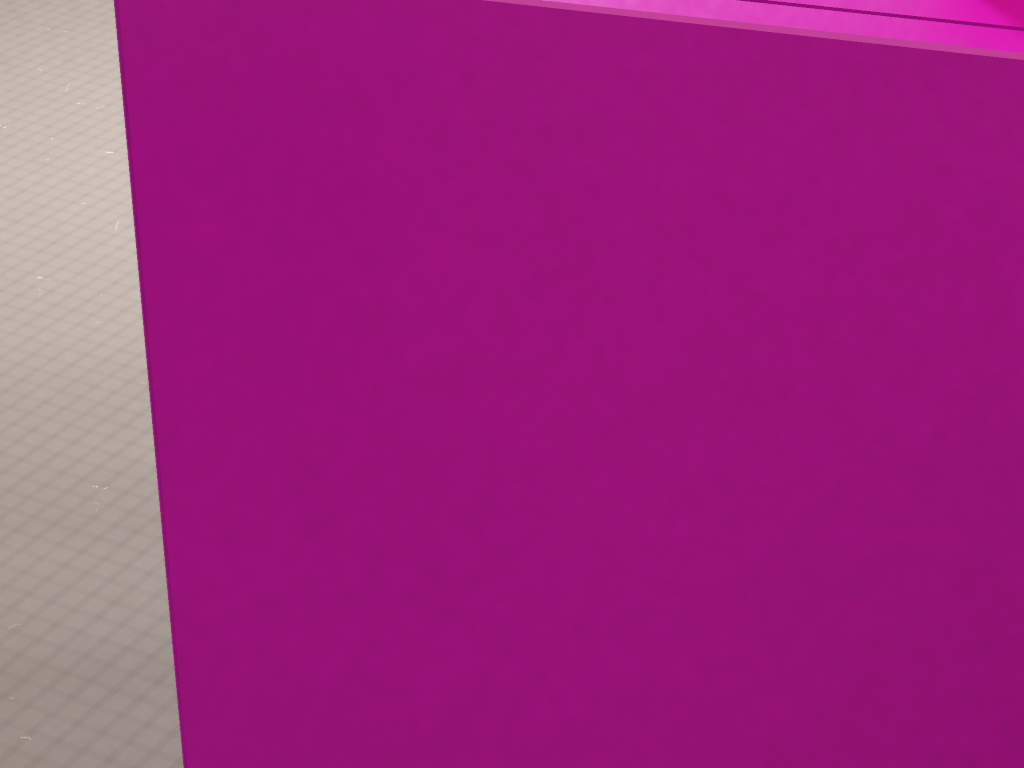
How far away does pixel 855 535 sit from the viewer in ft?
1.53

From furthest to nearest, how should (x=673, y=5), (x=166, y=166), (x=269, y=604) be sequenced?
(x=269, y=604)
(x=166, y=166)
(x=673, y=5)

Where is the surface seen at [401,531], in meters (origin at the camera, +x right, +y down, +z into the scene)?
(-0.026, 0.034, 0.503)

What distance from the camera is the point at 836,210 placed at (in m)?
0.43

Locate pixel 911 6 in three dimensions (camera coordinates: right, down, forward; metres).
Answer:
(0.079, -0.075, 0.428)

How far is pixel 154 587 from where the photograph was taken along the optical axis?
111.3 centimetres

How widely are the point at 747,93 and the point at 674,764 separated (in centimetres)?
17.0

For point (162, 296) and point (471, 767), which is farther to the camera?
point (471, 767)

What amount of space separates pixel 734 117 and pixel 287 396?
0.13 metres

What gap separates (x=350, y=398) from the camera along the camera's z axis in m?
0.49

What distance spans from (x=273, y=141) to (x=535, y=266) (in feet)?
0.20

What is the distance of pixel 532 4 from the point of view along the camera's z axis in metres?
0.43

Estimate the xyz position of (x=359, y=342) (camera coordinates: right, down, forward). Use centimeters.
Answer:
(-3.4, -0.9, 48.1)

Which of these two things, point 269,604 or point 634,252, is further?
point 269,604

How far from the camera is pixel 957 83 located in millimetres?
411

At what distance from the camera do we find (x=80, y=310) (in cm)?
138.2

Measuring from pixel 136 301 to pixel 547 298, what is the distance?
96.6 cm

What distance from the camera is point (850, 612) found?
475 millimetres

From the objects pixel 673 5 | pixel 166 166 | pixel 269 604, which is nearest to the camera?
pixel 673 5

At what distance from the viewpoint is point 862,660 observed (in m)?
0.48

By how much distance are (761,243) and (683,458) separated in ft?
0.18

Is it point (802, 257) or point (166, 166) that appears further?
point (166, 166)

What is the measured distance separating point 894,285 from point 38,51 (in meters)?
1.45
